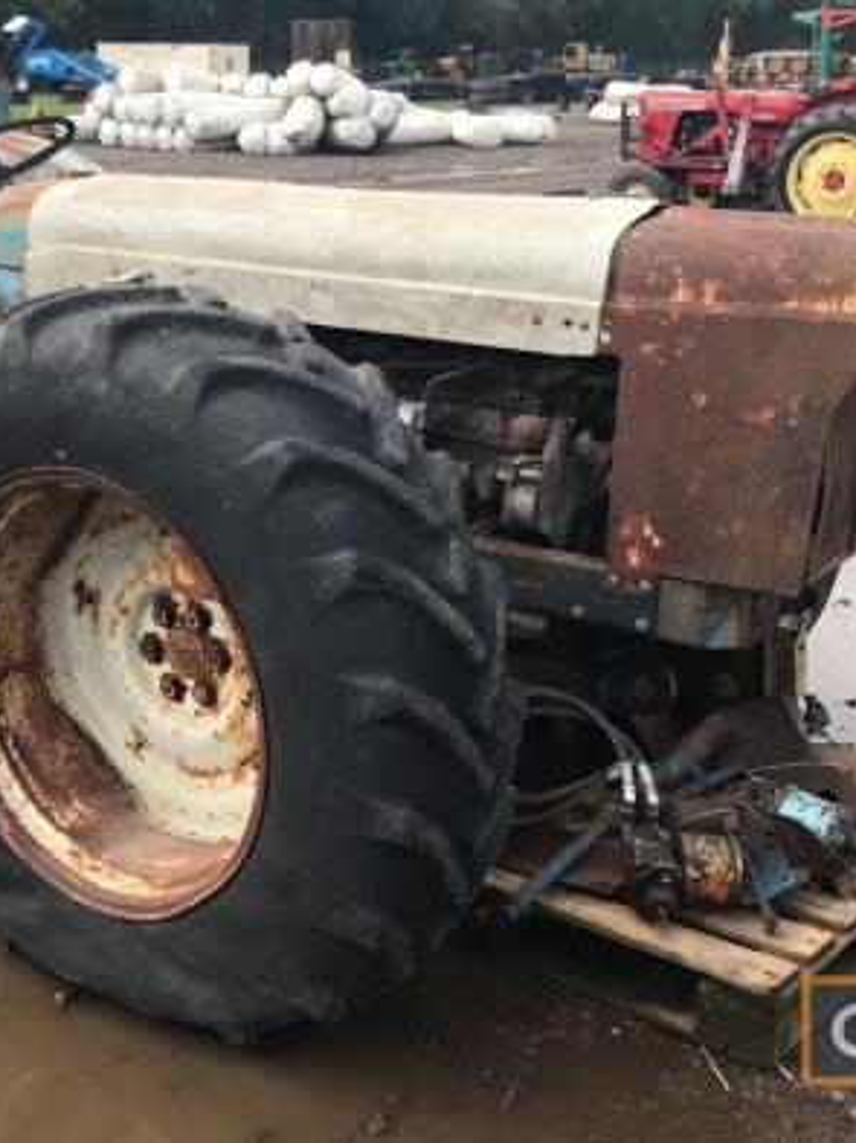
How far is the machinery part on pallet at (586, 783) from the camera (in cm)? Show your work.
Opposite edges: (539, 684), (539, 823)
Actual span: about 29.3 cm
Apparent span = 823 - 684 = 139 px
Focal length: about 1690 px
Distance = focal length * actual span / apparent span = 1690 * 29.3 / 139 = 356.2 cm
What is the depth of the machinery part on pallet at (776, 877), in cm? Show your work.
Opposite edges: (742, 876), (806, 877)
Actual span: about 12.5 cm
Apparent span = sqrt((806 - 742)^2 + (877 - 876)^2) = 64 px
Distance = focal length * actual span / apparent span = 1690 * 12.5 / 64 = 330.1 cm
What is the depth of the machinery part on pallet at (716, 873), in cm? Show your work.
Opposite edges: (712, 832), (712, 905)
Actual span: about 14.2 cm
Apparent span = 905 - 832 = 73 px
Distance = focal length * actual span / apparent span = 1690 * 14.2 / 73 = 328.7 cm
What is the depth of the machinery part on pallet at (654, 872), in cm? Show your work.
Opposite edges: (649, 821), (665, 921)
Actual span: about 19.5 cm
Apparent span = sqrt((665 - 649)^2 + (921 - 821)^2) = 101 px
Distance = focal length * actual span / apparent span = 1690 * 19.5 / 101 = 326.3 cm
